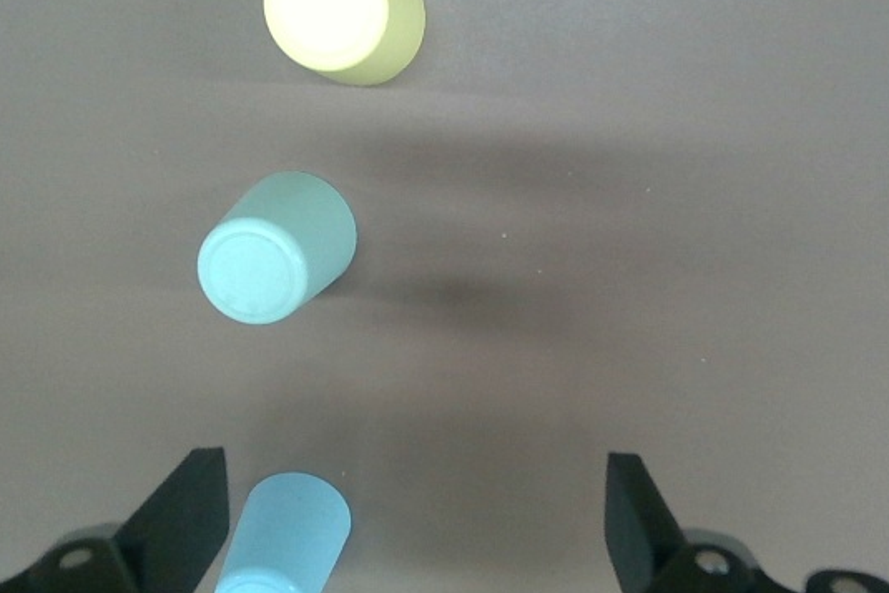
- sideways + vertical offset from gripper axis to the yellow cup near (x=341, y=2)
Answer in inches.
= left by 1.7 and up by 5.8
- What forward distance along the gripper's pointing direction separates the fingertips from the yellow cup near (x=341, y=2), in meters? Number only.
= 0.138
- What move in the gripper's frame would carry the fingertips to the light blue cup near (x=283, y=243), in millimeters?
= left by 77, up by 37 and forward by 156
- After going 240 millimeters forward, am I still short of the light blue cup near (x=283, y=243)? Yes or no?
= No.
